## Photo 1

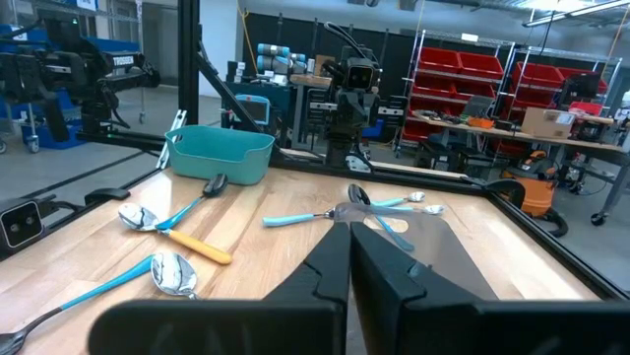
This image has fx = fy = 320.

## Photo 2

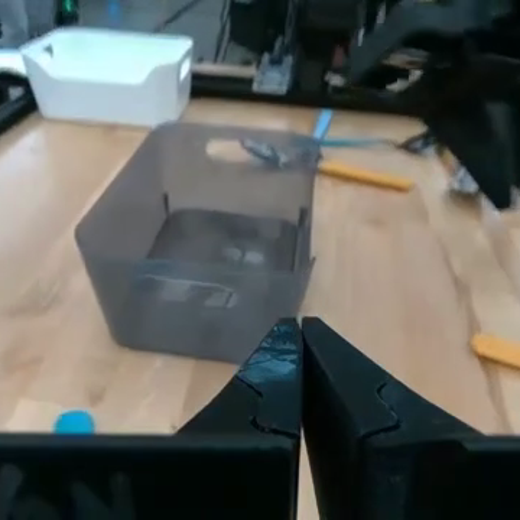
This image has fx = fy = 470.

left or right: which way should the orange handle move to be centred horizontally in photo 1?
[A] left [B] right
[B] right

